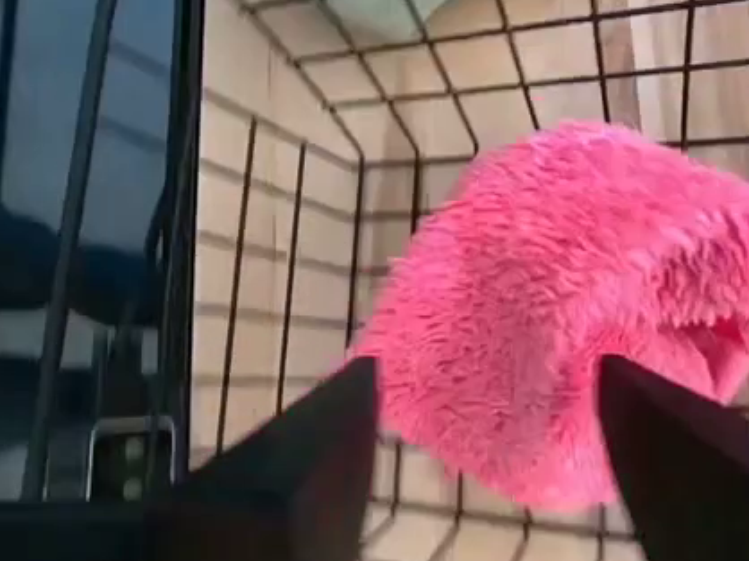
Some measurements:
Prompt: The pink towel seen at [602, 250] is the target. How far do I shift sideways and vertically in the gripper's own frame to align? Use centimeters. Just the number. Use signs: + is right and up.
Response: 2.1, 2.1

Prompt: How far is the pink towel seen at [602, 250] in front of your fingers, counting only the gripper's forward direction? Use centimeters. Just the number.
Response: 1.2

